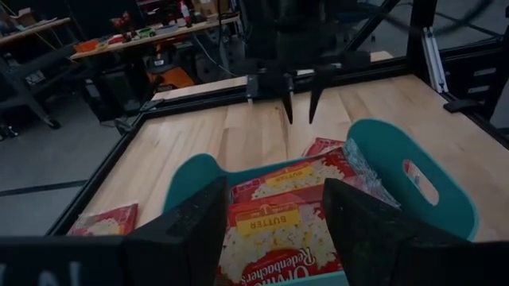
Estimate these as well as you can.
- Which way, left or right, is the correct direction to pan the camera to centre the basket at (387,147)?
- Right
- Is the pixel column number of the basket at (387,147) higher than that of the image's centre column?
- Yes
